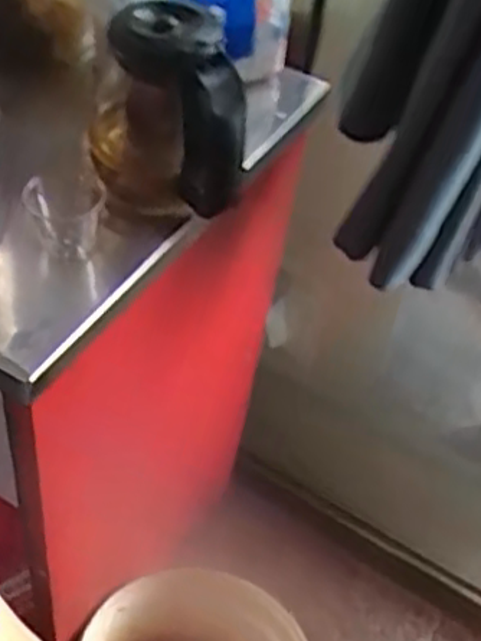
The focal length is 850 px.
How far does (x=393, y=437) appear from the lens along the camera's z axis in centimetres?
140.9

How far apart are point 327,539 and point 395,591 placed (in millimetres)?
125

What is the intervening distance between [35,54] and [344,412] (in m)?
0.801

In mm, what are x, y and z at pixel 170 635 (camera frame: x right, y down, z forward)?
(-81, 379, 986)

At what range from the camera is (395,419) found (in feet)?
4.558

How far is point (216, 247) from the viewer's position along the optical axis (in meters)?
0.704

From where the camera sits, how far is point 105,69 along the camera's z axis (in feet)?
2.620

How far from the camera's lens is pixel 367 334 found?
131.9 cm

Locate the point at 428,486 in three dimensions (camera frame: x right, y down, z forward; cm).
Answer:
(30.4, 27.5, 143.1)

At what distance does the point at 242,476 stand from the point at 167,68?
804mm

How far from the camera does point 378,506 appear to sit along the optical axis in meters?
1.506

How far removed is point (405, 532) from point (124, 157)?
919 millimetres

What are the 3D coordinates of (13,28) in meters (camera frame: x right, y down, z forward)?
(-0.221, -0.277, 0.856)

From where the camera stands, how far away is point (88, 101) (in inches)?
33.06

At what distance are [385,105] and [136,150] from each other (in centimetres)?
22.6

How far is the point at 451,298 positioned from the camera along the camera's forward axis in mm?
1278

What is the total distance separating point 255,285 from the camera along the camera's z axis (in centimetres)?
91.3
